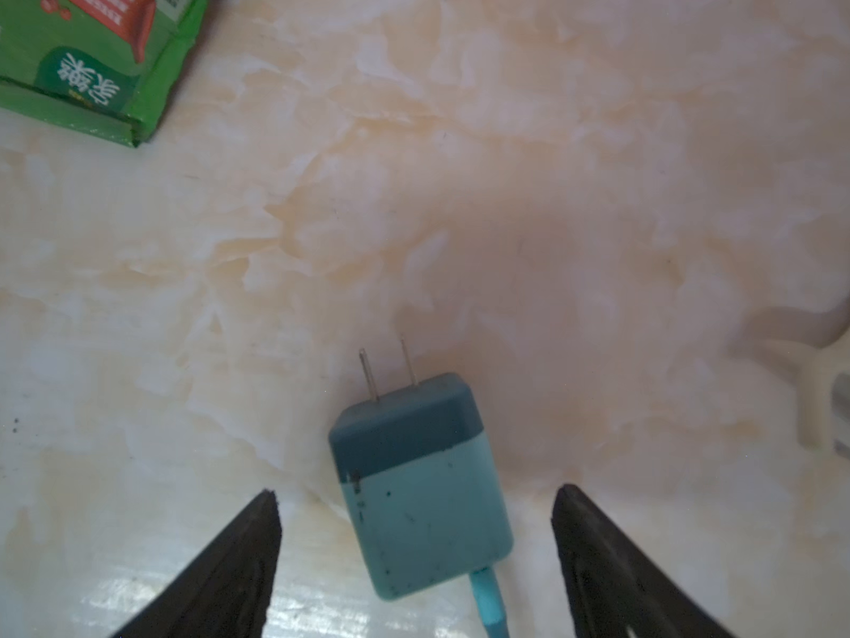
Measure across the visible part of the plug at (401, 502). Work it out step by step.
True span ≈ 4.0 cm
Edge pixels: (349, 515), (498, 478)
Apparent span = √((498 − 349)² + (515 − 478)²) = 154 px
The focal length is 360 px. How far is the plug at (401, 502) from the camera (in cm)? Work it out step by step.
Depth = focal length × true span / apparent span = 360 × 4.0 / 154 = 9.4 cm
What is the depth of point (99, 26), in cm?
11.6
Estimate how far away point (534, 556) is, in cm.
11.9
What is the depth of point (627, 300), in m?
0.123
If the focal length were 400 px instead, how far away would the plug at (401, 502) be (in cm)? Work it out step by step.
Depth = focal length × true span / apparent span = 400 × 4.0 / 154 = 10.4 cm
